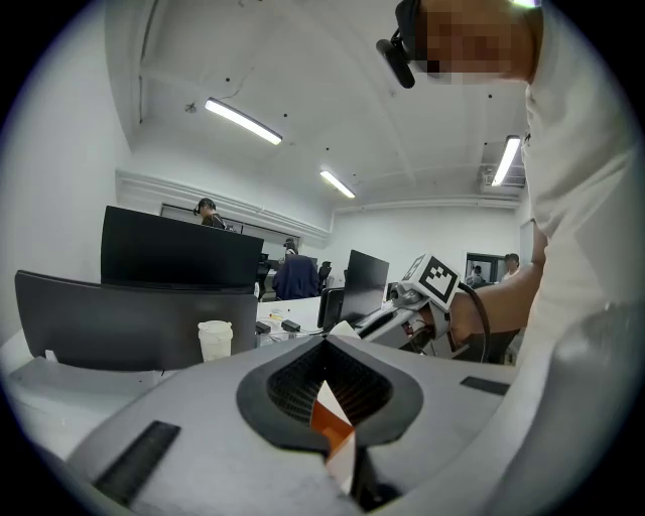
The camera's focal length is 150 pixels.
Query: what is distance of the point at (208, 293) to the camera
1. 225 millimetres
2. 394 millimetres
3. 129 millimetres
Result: 2
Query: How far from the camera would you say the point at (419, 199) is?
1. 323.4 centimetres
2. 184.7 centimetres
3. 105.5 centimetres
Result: 1
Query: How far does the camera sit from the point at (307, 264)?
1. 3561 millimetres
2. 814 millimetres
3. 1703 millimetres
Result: 3
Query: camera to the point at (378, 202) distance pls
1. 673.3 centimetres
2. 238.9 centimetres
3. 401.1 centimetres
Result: 3
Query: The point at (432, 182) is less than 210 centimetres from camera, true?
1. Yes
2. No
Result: 2
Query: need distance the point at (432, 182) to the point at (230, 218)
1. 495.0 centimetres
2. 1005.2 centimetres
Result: 1
